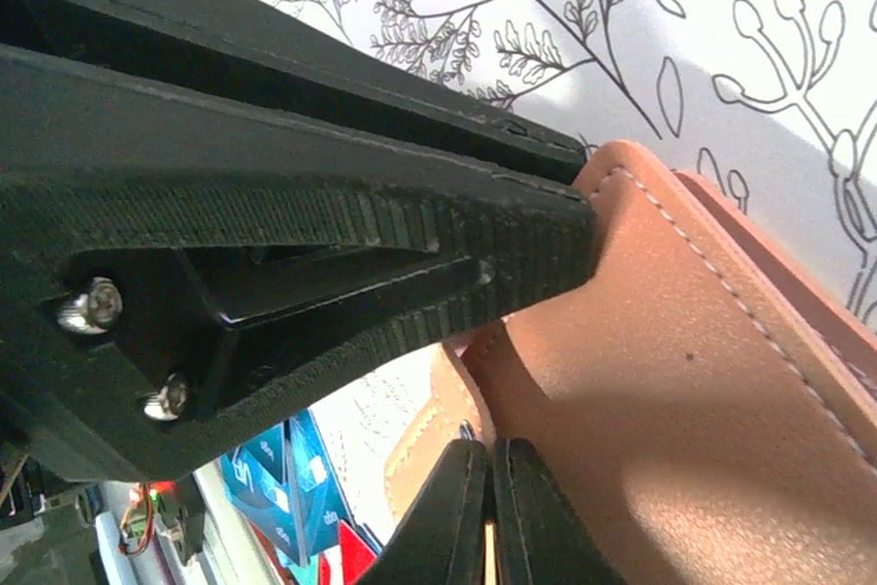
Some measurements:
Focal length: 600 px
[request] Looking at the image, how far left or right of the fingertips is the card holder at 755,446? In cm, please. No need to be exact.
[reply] Best guess: 3 cm to the right.
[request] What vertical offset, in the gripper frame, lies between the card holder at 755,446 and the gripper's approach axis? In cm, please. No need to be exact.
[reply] Estimate: 2 cm up.
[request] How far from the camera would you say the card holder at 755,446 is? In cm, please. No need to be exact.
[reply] About 7 cm.
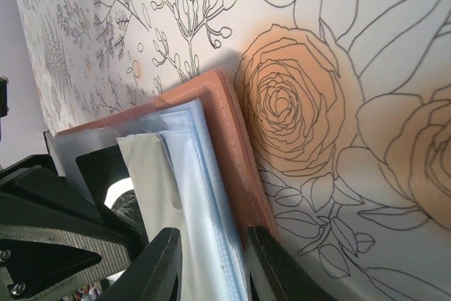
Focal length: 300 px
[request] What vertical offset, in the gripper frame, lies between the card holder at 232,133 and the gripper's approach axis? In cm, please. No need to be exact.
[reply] Estimate: 3 cm up.
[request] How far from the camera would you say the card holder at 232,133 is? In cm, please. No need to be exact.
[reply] About 9 cm.
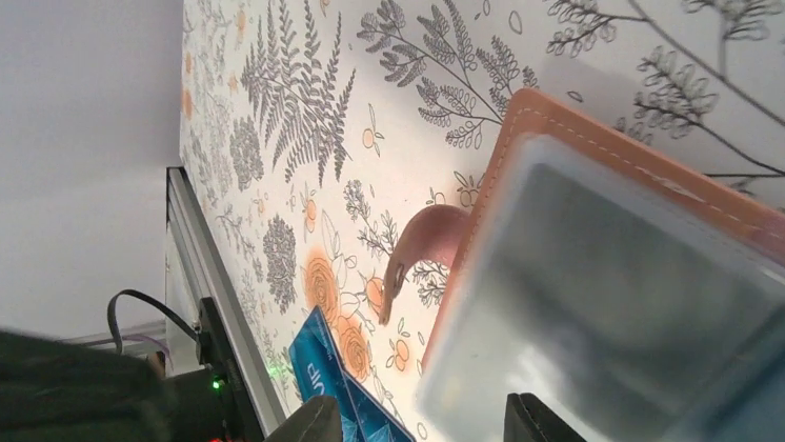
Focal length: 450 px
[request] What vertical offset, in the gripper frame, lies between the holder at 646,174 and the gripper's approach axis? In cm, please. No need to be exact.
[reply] Estimate: 5 cm up.
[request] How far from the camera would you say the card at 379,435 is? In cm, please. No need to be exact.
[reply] About 20 cm.
